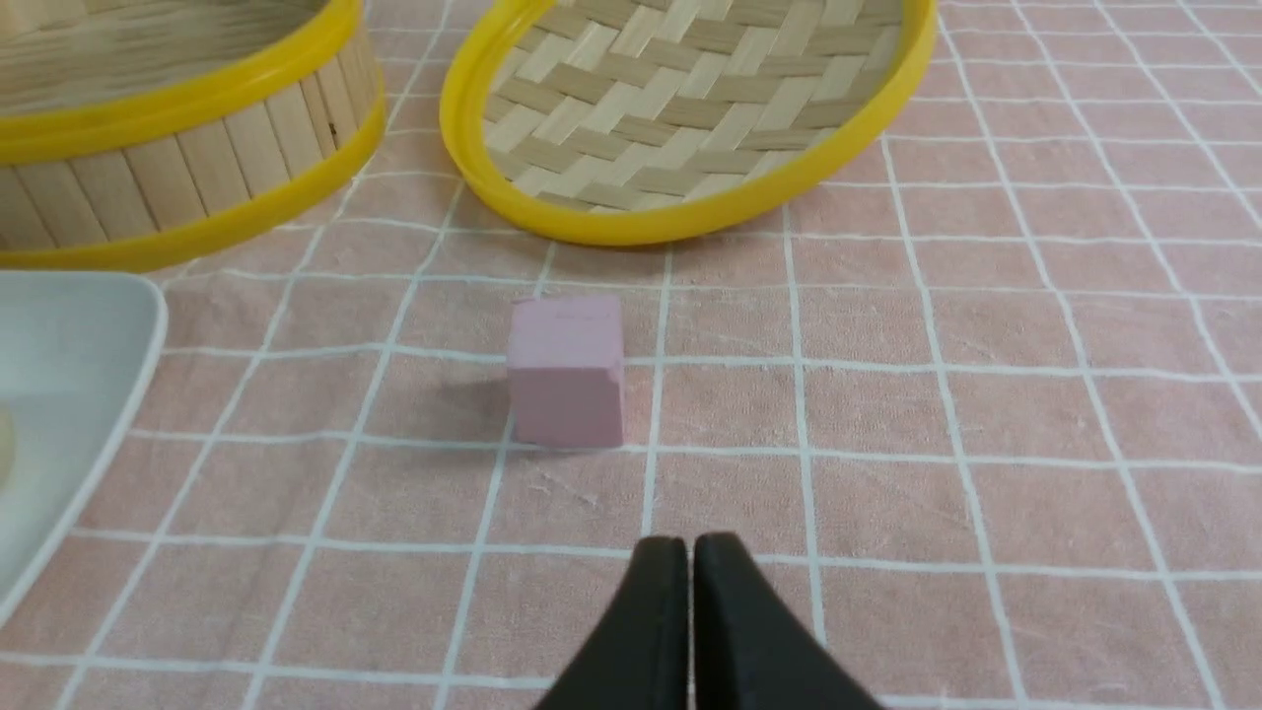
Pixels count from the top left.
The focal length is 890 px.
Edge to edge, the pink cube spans 1.3 inches.
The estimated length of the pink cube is 1.9 inches.
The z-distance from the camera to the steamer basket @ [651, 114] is 16.4 inches.
